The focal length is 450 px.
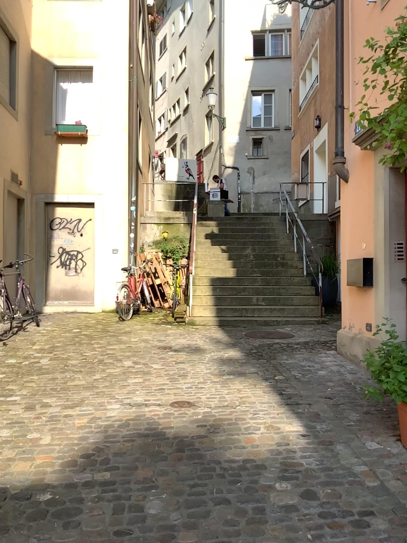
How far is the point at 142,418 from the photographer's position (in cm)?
333

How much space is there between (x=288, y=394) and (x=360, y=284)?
1559mm

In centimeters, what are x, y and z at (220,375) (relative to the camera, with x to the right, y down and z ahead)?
(15, 101, 434)

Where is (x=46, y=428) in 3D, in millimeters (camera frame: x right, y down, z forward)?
(-1101, 1106, 3154)

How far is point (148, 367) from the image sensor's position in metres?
4.66

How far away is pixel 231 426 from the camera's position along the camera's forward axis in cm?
314

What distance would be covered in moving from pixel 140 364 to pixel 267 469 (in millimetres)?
2440

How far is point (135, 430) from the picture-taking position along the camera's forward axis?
3104 mm

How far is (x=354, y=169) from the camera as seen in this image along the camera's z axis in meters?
4.68

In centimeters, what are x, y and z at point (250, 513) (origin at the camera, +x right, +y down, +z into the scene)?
(22, 115, 213)

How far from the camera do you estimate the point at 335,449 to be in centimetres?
276

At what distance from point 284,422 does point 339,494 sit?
92cm

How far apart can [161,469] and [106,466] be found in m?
0.32

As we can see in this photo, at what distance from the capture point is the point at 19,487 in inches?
95.0

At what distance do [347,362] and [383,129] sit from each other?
2.62 metres

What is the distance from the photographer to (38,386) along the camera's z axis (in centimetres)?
408

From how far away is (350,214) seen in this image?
486 cm
